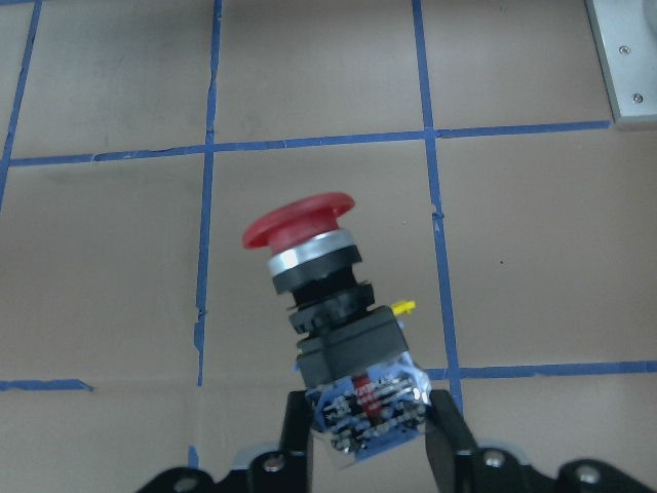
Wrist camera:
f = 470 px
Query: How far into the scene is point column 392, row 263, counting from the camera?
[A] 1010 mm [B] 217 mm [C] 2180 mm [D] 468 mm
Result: [D]
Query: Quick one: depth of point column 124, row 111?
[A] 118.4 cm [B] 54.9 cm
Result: [B]
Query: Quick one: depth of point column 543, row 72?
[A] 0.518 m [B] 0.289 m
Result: [A]
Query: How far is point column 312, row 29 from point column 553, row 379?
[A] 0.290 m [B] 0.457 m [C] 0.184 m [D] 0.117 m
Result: [B]
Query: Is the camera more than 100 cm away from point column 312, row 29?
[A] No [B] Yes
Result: [A]
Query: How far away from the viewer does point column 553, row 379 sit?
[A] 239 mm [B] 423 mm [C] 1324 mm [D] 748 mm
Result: [B]
